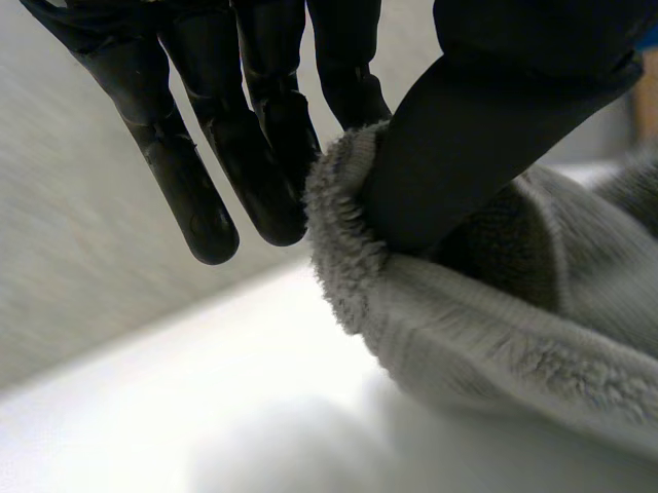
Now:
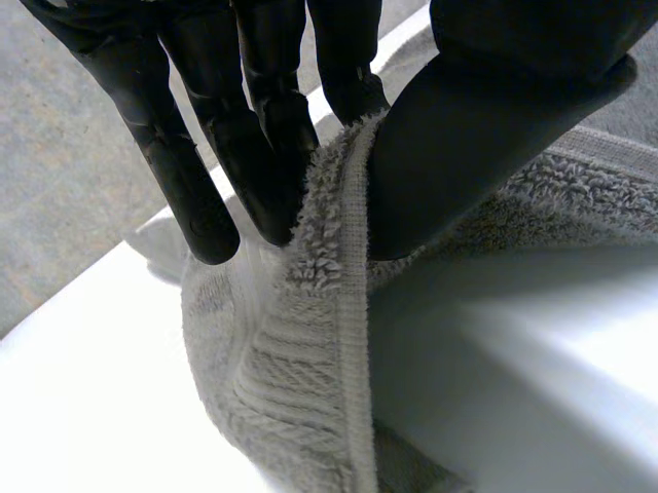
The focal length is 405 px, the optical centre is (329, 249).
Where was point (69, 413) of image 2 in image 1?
out of view
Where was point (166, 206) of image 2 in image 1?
[26, 387]
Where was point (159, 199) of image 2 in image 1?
[21, 377]
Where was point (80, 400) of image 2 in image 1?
out of view
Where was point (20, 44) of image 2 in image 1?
out of view
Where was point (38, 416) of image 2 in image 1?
out of view
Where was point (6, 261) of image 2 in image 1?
out of view
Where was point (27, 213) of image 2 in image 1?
out of view
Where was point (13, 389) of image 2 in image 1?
out of view
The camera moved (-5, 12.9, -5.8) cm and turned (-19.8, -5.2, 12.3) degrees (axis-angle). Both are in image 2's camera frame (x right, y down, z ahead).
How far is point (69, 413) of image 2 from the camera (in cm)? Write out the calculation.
In image 1: out of view, so can't triangulate
Depth ≈ 35.7 cm
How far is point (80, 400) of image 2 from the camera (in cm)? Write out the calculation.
In image 1: out of view, so can't triangulate
Depth ≈ 36.4 cm
